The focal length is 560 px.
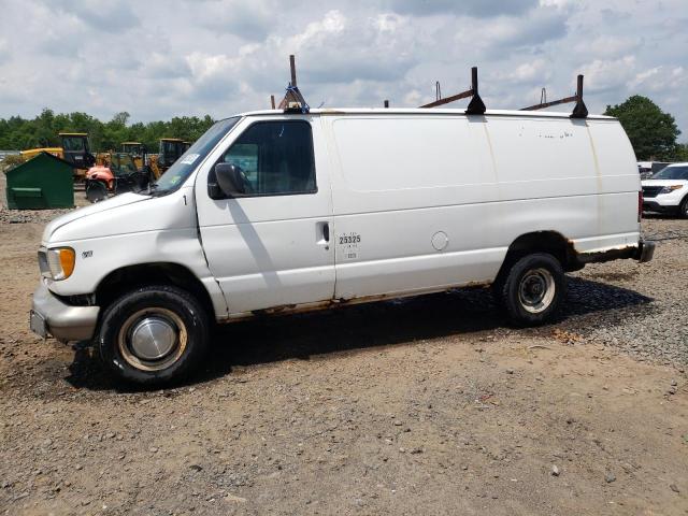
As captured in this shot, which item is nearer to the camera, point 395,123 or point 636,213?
point 395,123

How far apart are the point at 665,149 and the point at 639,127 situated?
15.4 ft

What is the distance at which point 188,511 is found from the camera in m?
3.05

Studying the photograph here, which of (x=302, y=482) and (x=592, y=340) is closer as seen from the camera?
(x=302, y=482)

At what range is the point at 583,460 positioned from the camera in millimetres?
3514

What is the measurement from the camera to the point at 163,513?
3031mm

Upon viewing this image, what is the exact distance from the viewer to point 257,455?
11.8ft

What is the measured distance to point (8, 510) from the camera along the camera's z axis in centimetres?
307

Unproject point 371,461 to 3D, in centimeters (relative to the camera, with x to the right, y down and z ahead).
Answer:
(17, 126, 350)

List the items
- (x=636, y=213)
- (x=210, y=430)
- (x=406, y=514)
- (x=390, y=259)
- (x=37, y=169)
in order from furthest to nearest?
(x=37, y=169), (x=636, y=213), (x=390, y=259), (x=210, y=430), (x=406, y=514)

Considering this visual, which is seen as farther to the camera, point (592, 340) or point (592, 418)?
point (592, 340)

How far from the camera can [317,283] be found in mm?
5035

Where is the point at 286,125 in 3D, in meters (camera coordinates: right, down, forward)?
(-0.51, -1.17, 4.97)

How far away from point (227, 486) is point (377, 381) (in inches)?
70.3

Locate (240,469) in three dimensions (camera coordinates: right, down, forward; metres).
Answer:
(-0.63, 1.29, 3.44)

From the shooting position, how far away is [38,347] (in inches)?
220

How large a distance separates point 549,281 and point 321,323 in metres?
2.54

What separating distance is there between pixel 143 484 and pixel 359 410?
1.58 metres

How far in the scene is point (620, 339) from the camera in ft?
18.6

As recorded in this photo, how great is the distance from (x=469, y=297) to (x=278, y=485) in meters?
4.74

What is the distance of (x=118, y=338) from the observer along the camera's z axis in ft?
14.8

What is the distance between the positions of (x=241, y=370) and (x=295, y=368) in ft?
1.57

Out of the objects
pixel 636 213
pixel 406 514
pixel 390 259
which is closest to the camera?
pixel 406 514
